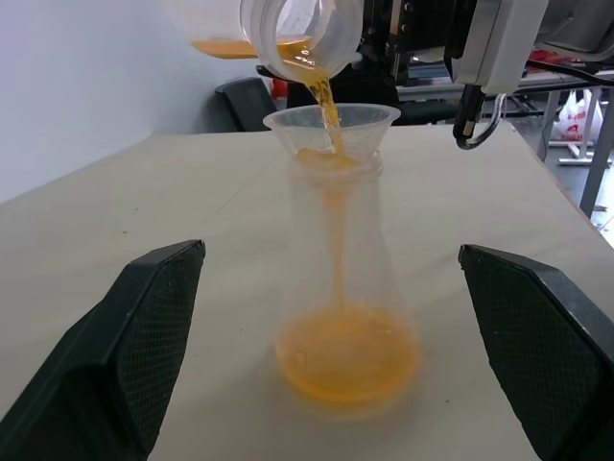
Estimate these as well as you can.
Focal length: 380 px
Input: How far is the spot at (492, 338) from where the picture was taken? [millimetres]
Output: 84mm
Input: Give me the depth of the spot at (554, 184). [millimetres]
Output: 456mm
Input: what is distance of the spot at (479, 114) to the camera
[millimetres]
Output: 209mm
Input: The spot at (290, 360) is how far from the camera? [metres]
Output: 0.241m
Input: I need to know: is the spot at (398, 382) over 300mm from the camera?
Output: no
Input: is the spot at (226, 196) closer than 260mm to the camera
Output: no
